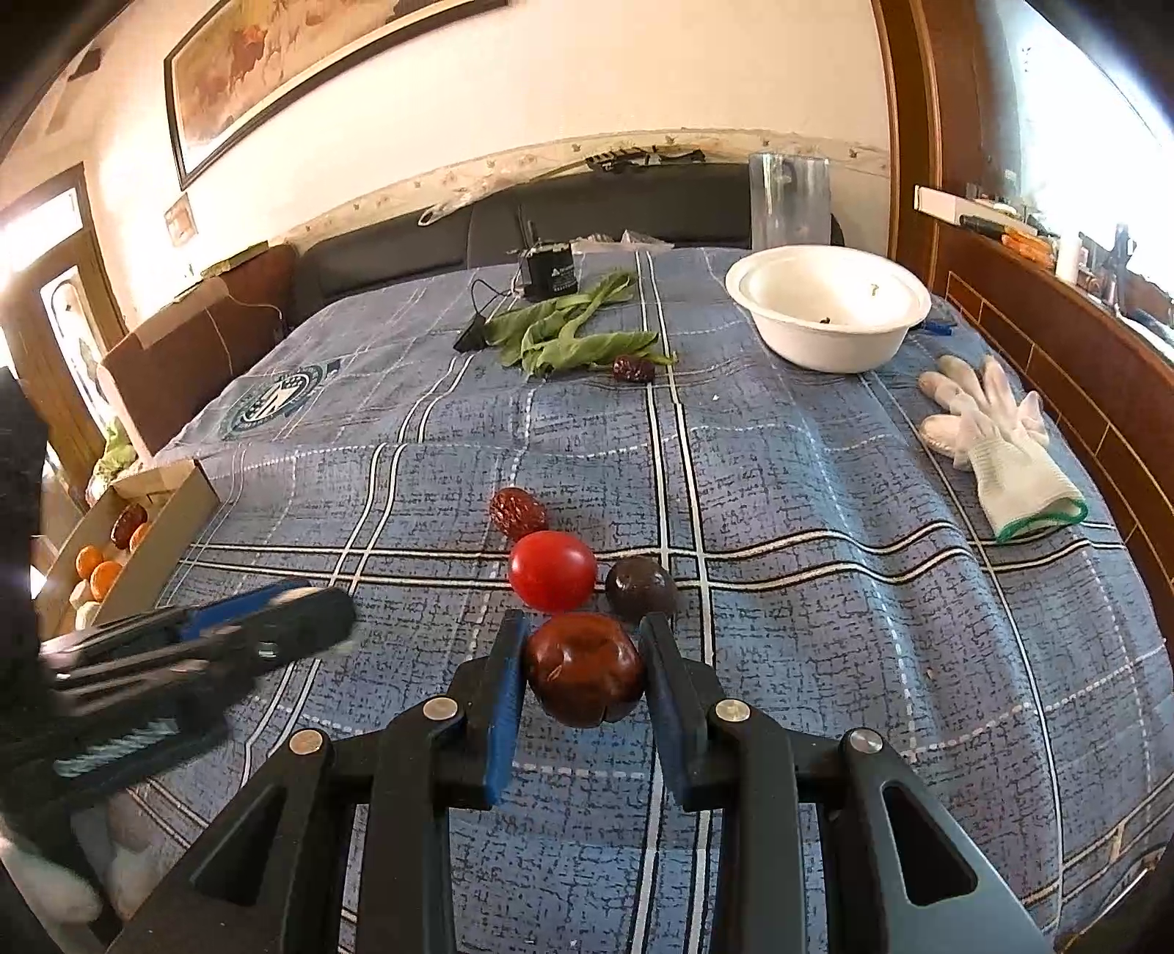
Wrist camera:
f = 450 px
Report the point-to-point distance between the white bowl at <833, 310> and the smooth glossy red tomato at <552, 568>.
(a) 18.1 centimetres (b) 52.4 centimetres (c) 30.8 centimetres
c
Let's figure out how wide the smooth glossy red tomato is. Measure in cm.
3.1 centimetres.
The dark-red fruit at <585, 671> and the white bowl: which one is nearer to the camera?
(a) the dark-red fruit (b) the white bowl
a
